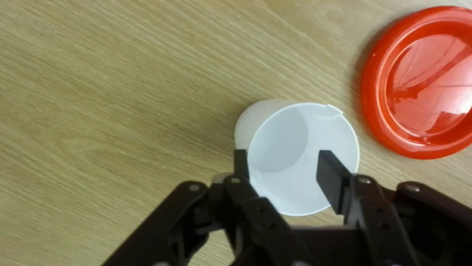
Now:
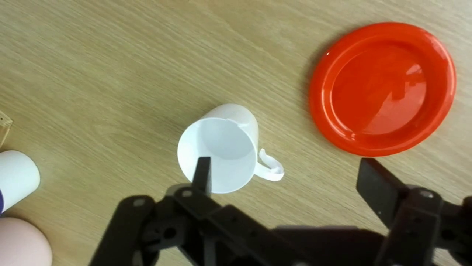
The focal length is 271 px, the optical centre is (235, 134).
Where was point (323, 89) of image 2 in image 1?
[378, 82]
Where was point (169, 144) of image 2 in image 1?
[179, 161]
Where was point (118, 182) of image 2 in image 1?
[97, 222]
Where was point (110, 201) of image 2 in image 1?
[81, 252]
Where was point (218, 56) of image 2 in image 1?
[250, 42]
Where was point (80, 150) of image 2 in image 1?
[37, 180]
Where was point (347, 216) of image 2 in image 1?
hidden
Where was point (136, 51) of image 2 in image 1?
[138, 33]
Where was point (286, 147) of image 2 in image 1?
hidden
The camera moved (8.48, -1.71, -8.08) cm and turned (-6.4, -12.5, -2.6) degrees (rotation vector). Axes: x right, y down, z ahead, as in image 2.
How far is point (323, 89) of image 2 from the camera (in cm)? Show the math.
Same point in image 1: (378, 82)
Lens distortion: small
Without the rotation = (378, 82) rotated by (6.4, 12.5, 2.6) degrees = (475, 48)
Disparity in x = 475 - 323 = 152 px
Pixels from centre = 475 - 235 = 240 px
Depth = (focal length * move right - pixels from centre * move ahead) / disparity = (271 * 8.48 - 240 * (-8.08)) / 152 = (2298.08 - (-1939.2)) / 152 = 4237.28 / 152 = 27.9 cm
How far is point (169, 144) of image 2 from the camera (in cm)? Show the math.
Same point in image 1: (179, 161)
Lens distortion: small
Without the rotation = (179, 161) rotated by (6.4, 12.5, 2.6) degrees = (239, 129)
Disparity in x = 239 - 169 = 70 px
Pixels from centre = 239 - 235 = 4 px
Depth = (focal length * move right - pixels from centre * move ahead) / disparity = (271 * 8.48 - 4 * (-8.08)) / 70 = (2298.08 - (-32.32)) / 70 = 2330.4 / 70 = 33.3 cm
